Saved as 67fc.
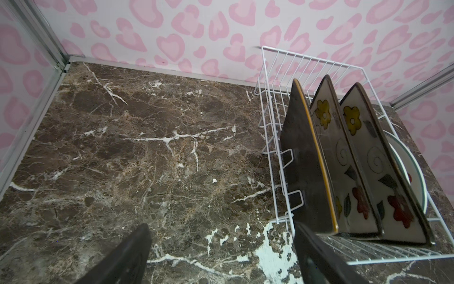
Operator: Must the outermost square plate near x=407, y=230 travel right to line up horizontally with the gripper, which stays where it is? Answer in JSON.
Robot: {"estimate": false}
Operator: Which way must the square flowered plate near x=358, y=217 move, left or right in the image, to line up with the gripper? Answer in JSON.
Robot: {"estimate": "left"}
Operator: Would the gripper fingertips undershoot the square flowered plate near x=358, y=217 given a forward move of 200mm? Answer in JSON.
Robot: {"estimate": false}
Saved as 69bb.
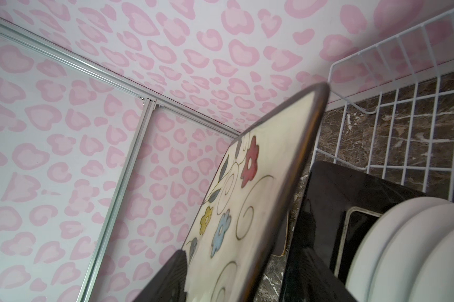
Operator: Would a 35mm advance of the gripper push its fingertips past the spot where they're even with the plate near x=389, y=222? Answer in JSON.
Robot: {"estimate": false}
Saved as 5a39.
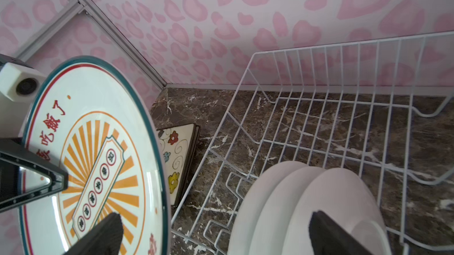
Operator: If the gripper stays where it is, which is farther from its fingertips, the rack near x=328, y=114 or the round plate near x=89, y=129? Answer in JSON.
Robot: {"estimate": "rack"}
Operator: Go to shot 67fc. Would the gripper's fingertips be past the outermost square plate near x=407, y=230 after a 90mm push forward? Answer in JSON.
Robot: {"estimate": true}
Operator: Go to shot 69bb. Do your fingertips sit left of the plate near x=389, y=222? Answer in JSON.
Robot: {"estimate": true}
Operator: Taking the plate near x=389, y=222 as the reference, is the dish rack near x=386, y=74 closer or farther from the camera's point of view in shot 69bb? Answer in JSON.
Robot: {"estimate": "farther"}
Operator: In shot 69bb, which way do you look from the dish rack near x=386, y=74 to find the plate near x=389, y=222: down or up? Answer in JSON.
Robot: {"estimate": "down"}
